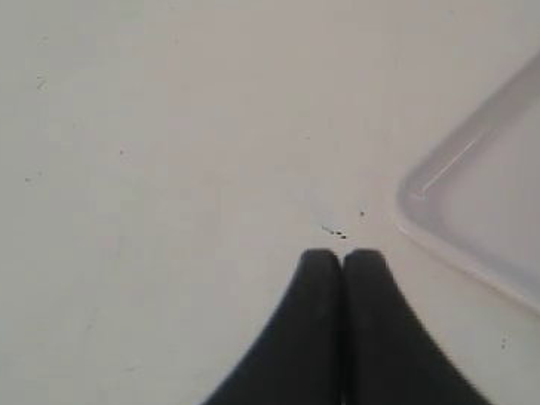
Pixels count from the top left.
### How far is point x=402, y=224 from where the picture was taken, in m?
0.330

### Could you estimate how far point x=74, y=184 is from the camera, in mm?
407

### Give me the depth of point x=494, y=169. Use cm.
34.4

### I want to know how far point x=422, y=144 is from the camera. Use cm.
36.8

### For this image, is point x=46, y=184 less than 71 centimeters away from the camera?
yes

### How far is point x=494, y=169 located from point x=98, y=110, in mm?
244

